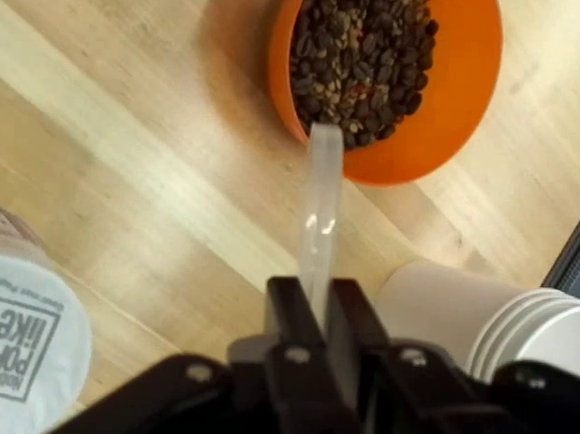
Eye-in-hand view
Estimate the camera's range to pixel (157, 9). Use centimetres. 32.0 centimetres
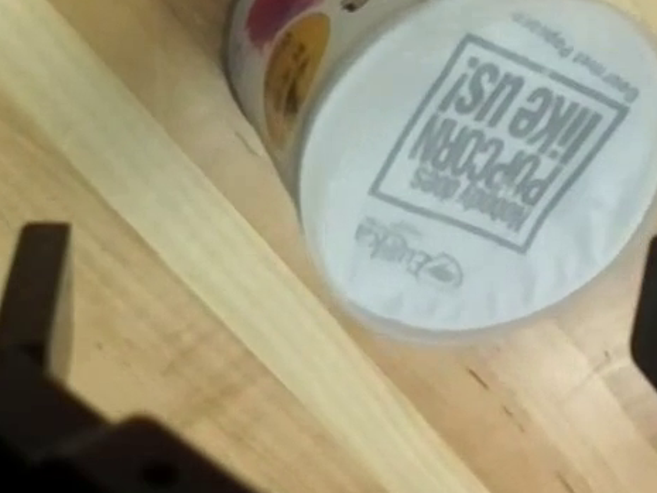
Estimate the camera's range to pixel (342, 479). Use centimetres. 36.3 centimetres
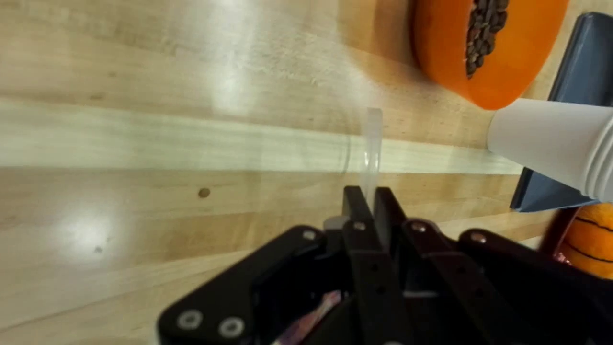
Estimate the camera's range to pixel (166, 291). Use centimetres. 19.4 centimetres
